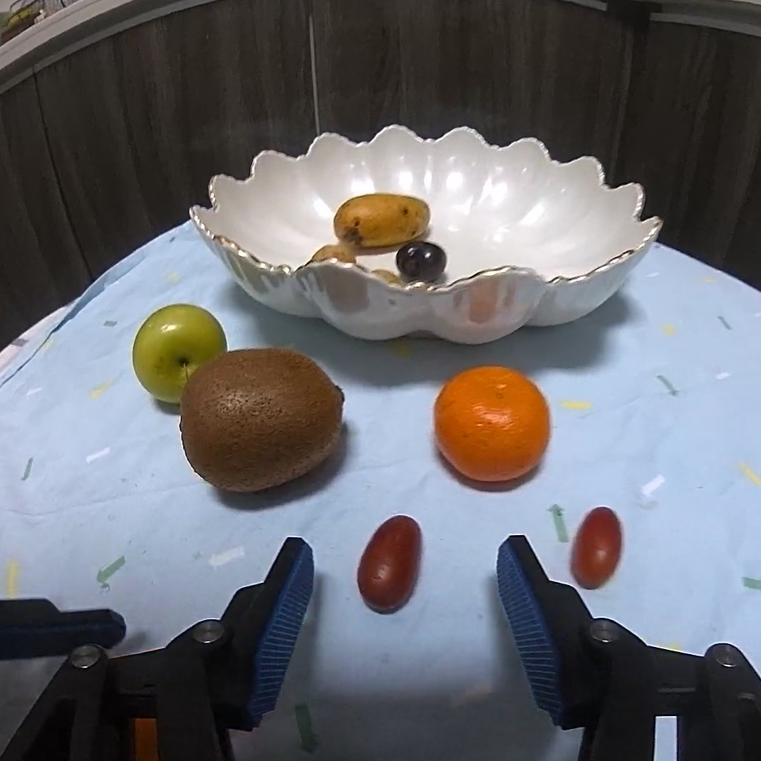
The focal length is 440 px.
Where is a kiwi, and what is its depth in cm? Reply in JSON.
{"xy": [261, 414], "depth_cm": 13.8}
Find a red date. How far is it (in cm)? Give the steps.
Location: (391, 558)
Endpoints: (362, 556), (417, 570)
Size in the image = √((417 - 362)² + (570 - 556)²) = 57 px
True size ≈ 1.8 cm
Depth = focal length × true size / size in the image = 440 × 1.8 / 57 = 13.9 cm
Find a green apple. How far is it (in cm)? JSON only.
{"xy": [182, 337], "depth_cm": 17.5}
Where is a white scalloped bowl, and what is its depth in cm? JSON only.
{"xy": [538, 241], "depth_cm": 29.1}
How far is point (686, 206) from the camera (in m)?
0.406
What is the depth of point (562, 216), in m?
0.284
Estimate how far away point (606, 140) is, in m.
0.494
